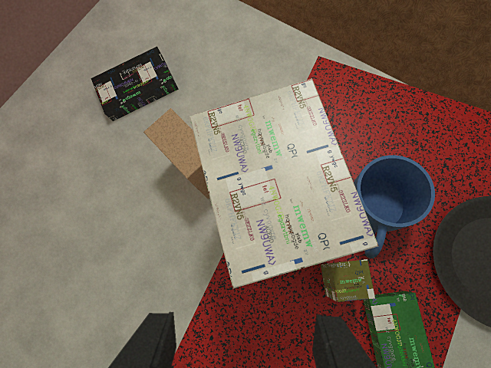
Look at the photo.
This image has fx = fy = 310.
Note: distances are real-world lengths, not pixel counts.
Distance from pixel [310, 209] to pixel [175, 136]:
23.1 cm
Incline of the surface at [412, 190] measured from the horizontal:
88 degrees
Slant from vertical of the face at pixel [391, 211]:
90 degrees
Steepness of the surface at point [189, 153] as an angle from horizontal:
0 degrees
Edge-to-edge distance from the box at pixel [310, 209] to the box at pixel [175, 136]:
1.9 cm
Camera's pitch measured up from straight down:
17 degrees
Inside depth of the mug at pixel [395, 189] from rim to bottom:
7.9 cm
